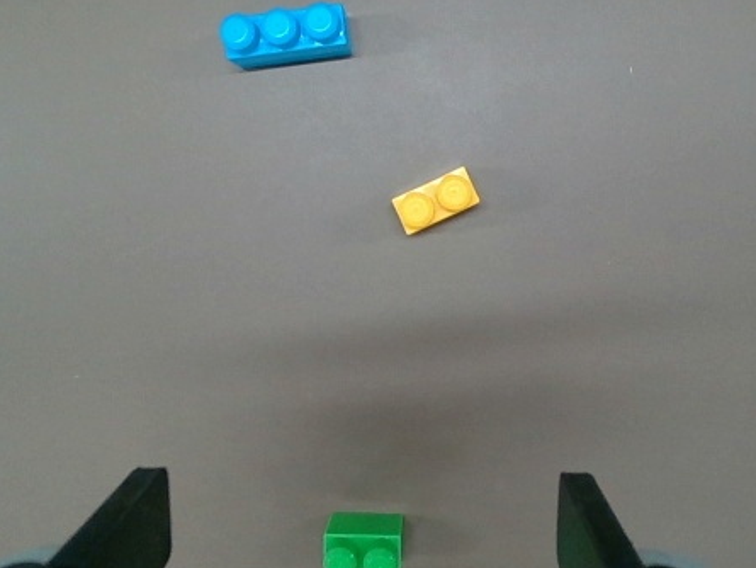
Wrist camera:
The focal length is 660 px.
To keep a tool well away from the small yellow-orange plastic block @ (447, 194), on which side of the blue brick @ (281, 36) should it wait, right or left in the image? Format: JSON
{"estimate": "left"}
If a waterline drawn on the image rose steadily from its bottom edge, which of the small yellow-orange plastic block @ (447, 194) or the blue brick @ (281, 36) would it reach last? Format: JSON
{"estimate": "the blue brick"}
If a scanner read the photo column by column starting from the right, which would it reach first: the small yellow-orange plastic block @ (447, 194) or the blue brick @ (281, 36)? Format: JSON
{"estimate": "the small yellow-orange plastic block"}
